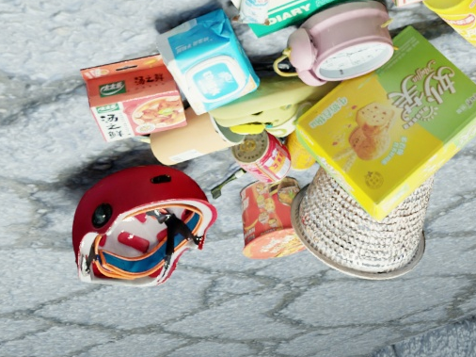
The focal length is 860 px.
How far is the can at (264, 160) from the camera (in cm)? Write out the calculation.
Edges: (246, 134), (281, 179)
True size ≈ 8.4 cm
Size in pixels = √((281 − 246)² + (179 − 134)²) = 57 px
Distance = focal length × true size ÷ size in pixels = 860 × 8.4 ÷ 57 = 126.7 cm
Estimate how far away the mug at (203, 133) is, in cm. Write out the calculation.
Edges: (157, 160), (244, 134)
True size ≈ 12.5 cm
Size in pixels = √((244 − 157)² + (160 − 134)²) = 91 px
Distance = focal length × true size ÷ size in pixels = 860 × 12.5 ÷ 91 = 118.1 cm
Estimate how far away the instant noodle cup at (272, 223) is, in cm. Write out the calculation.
Edges: (285, 178), (284, 256)
True size ≈ 13.8 cm
Size in pixels = √((285 − 284)² + (256 − 178)²) = 78 px
Distance = focal length × true size ÷ size in pixels = 860 × 13.8 ÷ 78 = 152.2 cm
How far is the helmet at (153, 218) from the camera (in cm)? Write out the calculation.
Edges: (73, 219), (216, 219)
True size ≈ 22.1 cm
Size in pixels = 216 − 73 = 143 px
Distance = focal length × true size ÷ size in pixels = 860 × 22.1 ÷ 143 = 132.9 cm
